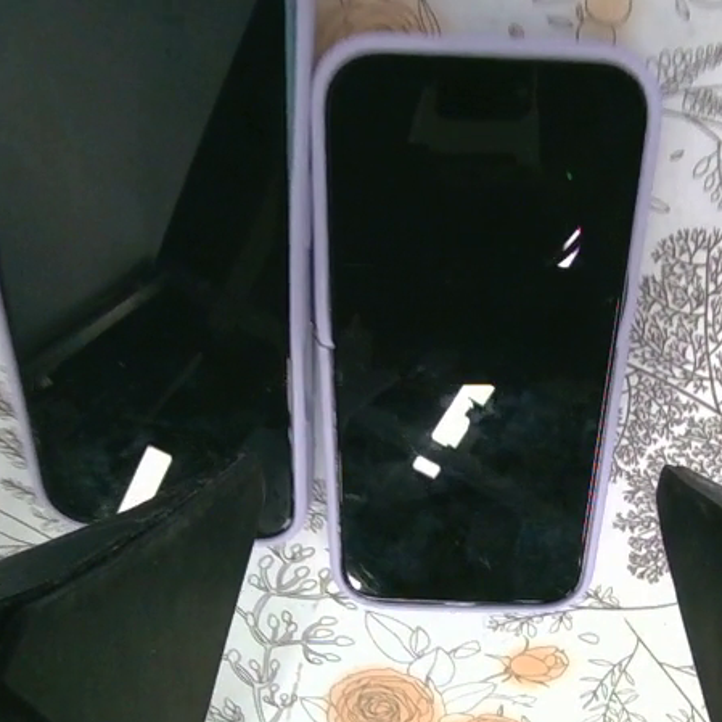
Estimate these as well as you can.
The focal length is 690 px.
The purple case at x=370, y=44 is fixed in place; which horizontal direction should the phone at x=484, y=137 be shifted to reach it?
left

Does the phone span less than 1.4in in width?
no

